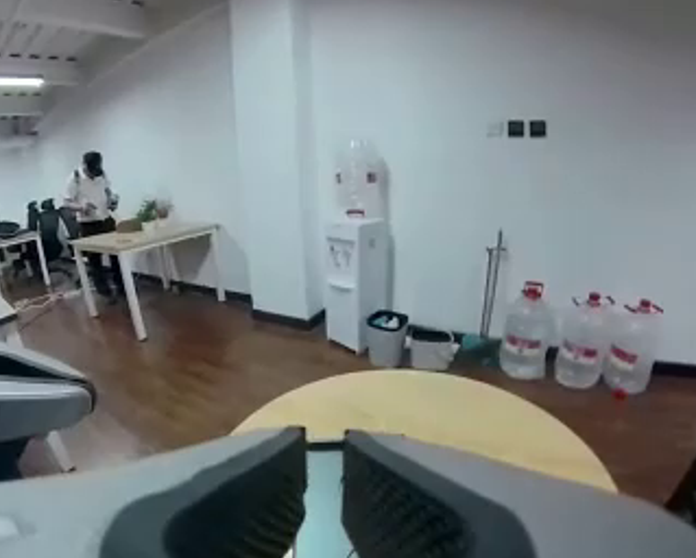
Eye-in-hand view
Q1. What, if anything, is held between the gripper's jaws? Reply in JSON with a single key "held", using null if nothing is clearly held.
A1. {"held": null}

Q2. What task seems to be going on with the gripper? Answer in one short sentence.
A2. The gripper is poised over a round table with no clear task under way yet.

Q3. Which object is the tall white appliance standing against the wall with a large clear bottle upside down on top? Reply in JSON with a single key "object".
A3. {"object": "water dispenser"}

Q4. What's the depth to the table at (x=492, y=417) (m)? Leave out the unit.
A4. 0.46

